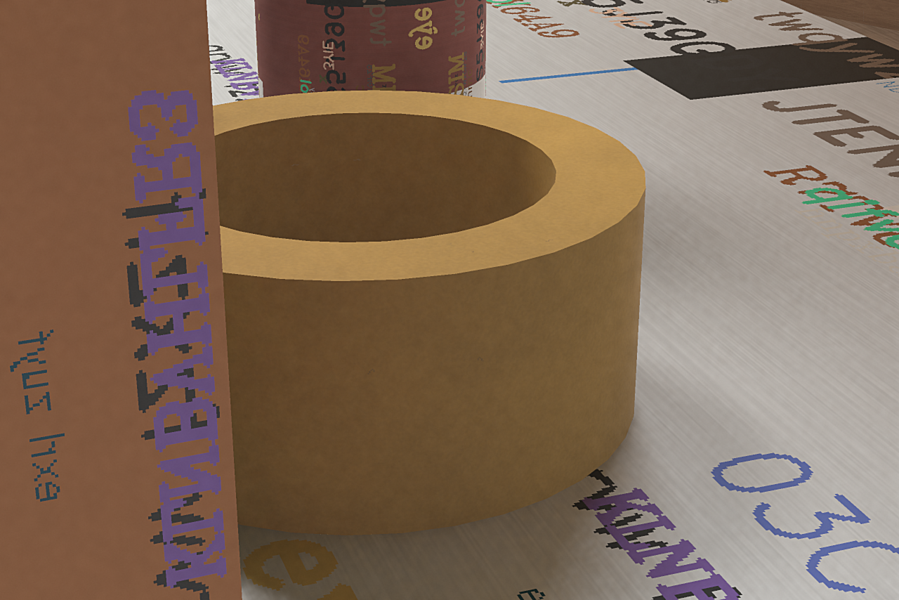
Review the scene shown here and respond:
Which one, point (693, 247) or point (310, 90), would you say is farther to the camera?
point (310, 90)

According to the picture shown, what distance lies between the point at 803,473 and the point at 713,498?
20 millimetres

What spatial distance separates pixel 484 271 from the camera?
0.268m

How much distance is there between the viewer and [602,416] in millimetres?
301

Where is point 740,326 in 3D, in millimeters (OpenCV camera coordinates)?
(65, 6, 363)

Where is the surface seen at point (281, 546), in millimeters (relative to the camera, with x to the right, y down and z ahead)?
(-29, 42, 279)

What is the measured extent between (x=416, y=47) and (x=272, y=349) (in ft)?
0.590

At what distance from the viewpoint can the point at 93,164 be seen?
0.541 ft

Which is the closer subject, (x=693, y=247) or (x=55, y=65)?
(x=55, y=65)

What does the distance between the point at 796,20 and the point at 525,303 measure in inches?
15.10

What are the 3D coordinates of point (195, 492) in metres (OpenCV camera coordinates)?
(-0.029, 0.022, 0.184)

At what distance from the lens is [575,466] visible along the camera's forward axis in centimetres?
29.7

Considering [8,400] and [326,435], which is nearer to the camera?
[8,400]

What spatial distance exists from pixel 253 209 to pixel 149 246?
17.8 cm

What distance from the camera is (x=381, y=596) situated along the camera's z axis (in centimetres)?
26.5

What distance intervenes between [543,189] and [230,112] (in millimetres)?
72

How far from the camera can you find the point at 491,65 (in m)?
0.563

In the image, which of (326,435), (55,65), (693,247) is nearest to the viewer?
(55,65)

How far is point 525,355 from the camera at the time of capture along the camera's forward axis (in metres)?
0.279

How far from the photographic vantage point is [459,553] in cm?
27.7

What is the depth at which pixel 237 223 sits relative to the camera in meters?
0.346

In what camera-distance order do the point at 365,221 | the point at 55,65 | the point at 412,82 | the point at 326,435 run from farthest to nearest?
the point at 412,82
the point at 365,221
the point at 326,435
the point at 55,65

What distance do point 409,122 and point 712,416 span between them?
90mm
